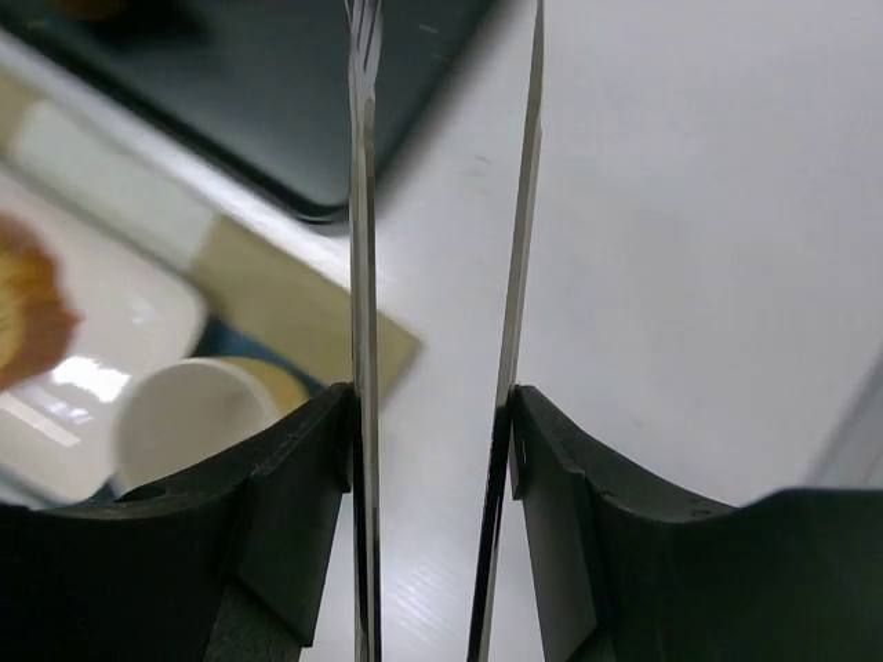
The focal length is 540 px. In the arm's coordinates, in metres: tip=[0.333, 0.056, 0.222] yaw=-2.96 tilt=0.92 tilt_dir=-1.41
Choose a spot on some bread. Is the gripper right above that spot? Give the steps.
Bread: pixel (37, 323)
Where the gripper would land: (441, 372)
Error right in the image ≈ -0.245 m
Error up in the image ≈ 0.031 m
Image right, in the arm's axes = (cos(yaw), sin(yaw)) = (cos(-2.96), sin(-2.96)) = (-0.984, -0.181)
Image up, in the arm's axes = (-sin(yaw), cos(yaw)) = (0.181, -0.984)
Move = error right × image right + error up × image up = -0.245 × (-0.984, -0.181) + 0.031 × (0.181, -0.984) = (0.247, 0.014) m
Goal = tip + move = (0.333, 0.056) + (0.247, 0.014) = (0.580, 0.070) m
Length of the move = √(0.247² + 0.014²) = 0.247 m
Lined up (within 0.02 m)? 0.247 ≥ 0.02, so no
